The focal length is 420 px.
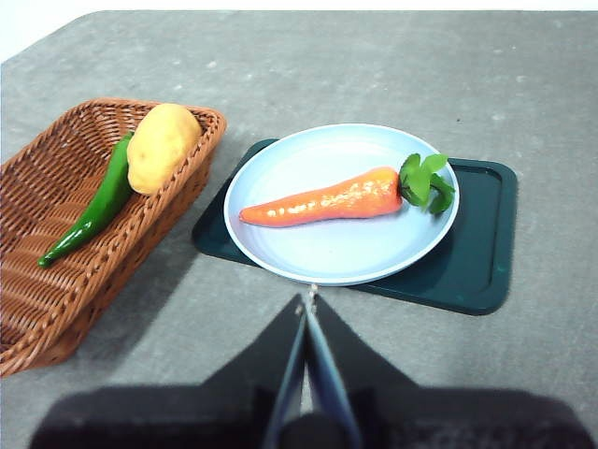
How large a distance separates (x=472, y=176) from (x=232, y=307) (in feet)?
0.78

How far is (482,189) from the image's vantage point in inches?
14.47

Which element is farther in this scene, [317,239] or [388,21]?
[388,21]

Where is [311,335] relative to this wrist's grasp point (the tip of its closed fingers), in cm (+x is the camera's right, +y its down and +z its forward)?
(0.0, 0.0, -1.3)

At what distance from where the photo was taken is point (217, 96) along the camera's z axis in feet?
1.81

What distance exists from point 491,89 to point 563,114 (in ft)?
0.27

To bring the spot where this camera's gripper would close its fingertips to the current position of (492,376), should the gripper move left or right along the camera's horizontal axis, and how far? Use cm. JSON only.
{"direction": "right", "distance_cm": 11.6}

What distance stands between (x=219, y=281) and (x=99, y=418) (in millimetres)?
300

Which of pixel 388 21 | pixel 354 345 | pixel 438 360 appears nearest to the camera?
pixel 354 345

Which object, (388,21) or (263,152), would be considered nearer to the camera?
(263,152)

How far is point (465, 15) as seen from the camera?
1.997 feet

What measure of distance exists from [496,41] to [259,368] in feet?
1.93

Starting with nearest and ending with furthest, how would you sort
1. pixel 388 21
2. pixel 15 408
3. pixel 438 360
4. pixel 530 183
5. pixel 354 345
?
pixel 354 345 < pixel 438 360 < pixel 15 408 < pixel 530 183 < pixel 388 21

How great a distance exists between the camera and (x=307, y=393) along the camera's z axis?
0.28 metres

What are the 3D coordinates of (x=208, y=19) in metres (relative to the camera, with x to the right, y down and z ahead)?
(-0.171, -0.357, 0.741)

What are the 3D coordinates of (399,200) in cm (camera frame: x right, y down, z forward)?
(7.5, -1.8, 34.0)

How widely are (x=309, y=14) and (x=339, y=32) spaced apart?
0.304ft

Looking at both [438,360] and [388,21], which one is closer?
[438,360]

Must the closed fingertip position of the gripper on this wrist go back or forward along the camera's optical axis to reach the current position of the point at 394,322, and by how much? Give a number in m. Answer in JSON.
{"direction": "forward", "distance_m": 0.178}

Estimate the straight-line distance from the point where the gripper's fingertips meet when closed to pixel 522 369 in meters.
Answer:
0.21

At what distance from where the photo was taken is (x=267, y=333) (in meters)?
0.10

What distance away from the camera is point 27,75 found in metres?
0.69

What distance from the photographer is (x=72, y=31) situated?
0.80m

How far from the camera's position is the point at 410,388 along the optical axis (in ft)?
0.19

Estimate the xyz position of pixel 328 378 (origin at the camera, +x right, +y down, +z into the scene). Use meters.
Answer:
(0.005, 0.033, 0.090)

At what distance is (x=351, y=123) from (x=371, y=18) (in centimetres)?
27.5

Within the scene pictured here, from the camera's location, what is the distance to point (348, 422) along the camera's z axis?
0.242 feet
